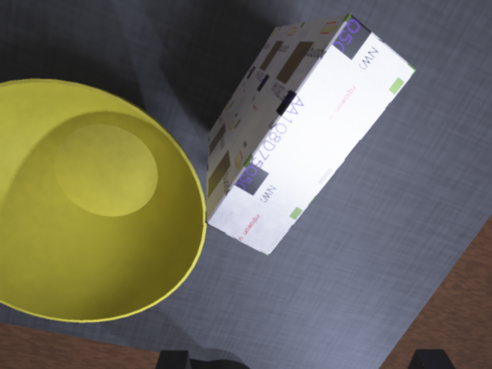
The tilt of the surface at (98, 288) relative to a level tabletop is 66°.
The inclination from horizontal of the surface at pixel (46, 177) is 53°.
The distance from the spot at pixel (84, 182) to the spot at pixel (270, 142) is 8.1 inches.
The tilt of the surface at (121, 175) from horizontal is 0°.
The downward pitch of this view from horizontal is 66°.
